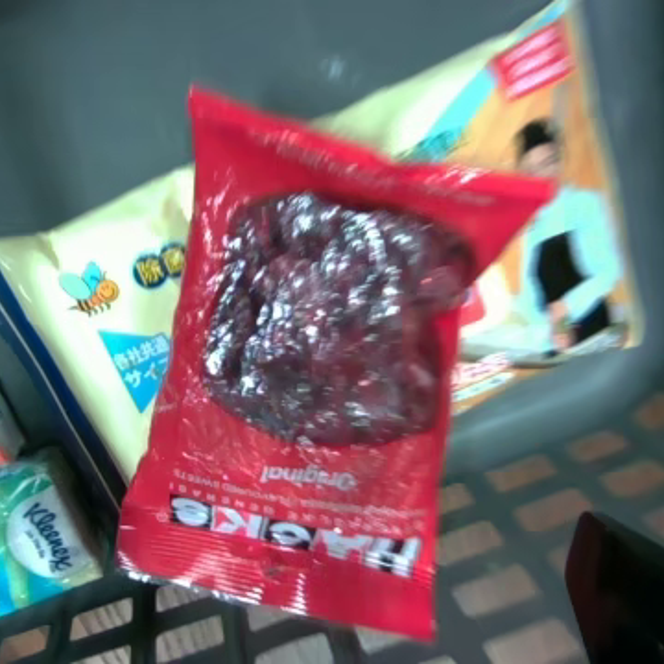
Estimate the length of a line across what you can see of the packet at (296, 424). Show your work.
Physical size ≈ 15.1 cm
Opposite edges: (250, 600), (368, 152)
Apparent size = √((368 - 250)² + (600 - 152)²) = 463 px
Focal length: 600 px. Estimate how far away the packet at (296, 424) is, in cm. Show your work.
Distance from the camera = focal length · physical size / apparent size = 600 · 15.1 / 463 = 19.6 cm
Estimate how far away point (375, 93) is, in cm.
21.9
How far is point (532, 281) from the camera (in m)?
0.214
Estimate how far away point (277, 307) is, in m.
0.181
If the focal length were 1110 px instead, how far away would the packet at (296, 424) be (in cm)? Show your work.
Distance from the camera = focal length · physical size / apparent size = 1110 · 15.1 / 463 = 36.2 cm
